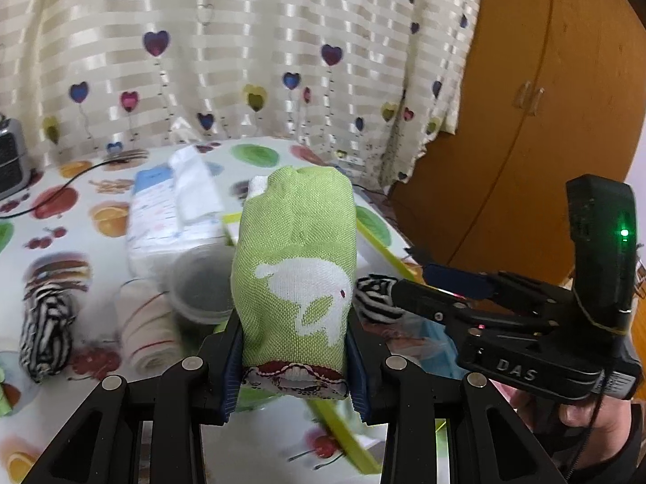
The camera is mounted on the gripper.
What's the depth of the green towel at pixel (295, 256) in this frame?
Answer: About 10.6 cm
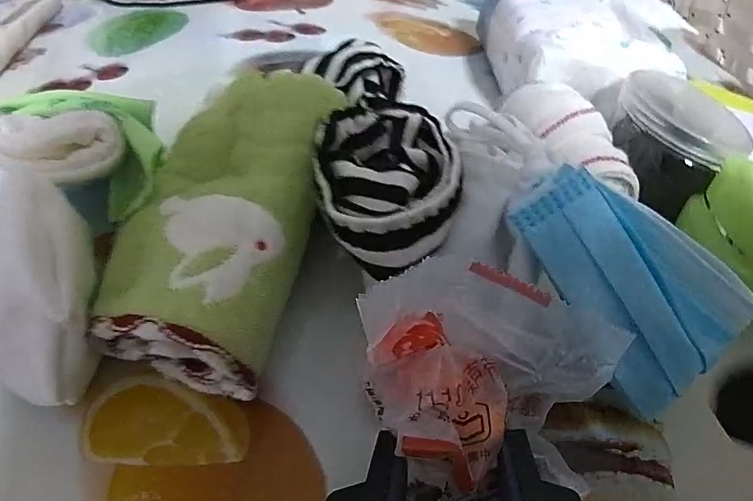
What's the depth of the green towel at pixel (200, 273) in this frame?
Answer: About 12.2 cm
